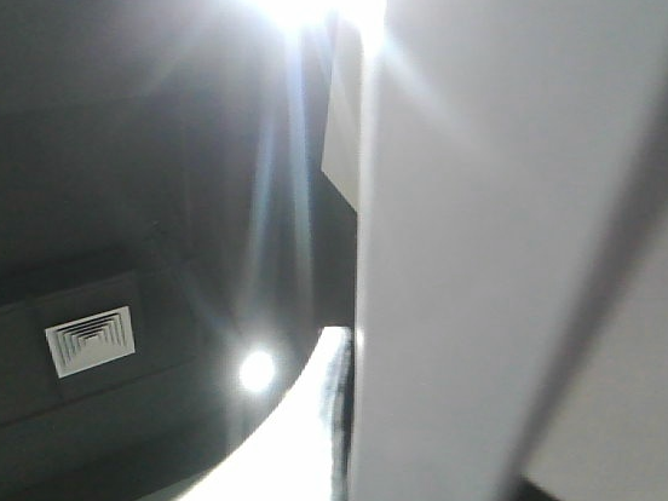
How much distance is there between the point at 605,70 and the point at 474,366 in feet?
0.11

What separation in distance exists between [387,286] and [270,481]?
28 mm

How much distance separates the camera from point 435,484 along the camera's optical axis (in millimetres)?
71

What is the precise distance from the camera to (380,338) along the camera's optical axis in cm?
7.4

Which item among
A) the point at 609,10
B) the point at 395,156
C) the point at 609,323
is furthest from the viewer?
the point at 609,323

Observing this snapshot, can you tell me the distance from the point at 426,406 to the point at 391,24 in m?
0.04

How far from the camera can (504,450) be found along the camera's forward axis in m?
0.06

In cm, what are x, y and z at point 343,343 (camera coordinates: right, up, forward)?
(0.2, -1.7, 11.4)

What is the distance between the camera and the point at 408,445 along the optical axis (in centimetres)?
7.4

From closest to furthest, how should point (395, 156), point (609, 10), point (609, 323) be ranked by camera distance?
point (609, 10) → point (395, 156) → point (609, 323)

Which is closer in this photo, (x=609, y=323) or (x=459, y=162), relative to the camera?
(x=459, y=162)

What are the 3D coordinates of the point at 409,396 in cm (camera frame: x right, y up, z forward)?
(0.9, -1.7, 7.3)

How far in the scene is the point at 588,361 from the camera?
497 millimetres

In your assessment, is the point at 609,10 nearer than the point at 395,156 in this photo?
Yes

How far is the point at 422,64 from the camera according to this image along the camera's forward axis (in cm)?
5.3

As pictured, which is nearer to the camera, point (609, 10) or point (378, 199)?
point (609, 10)

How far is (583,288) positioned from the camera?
1.95 inches

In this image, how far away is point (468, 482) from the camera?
0.07 meters

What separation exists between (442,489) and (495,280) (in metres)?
0.03

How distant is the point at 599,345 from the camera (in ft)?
1.59

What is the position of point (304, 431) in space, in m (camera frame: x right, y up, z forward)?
(-0.004, -0.026, 0.087)
